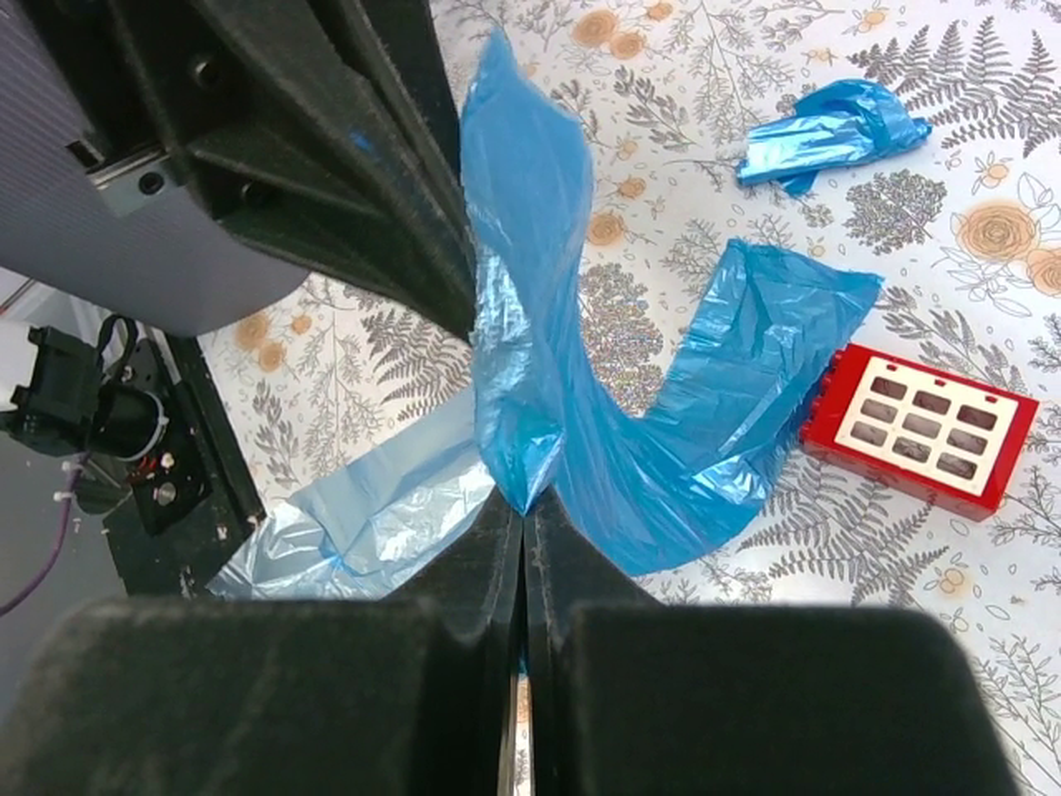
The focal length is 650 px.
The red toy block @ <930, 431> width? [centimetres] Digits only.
6.6
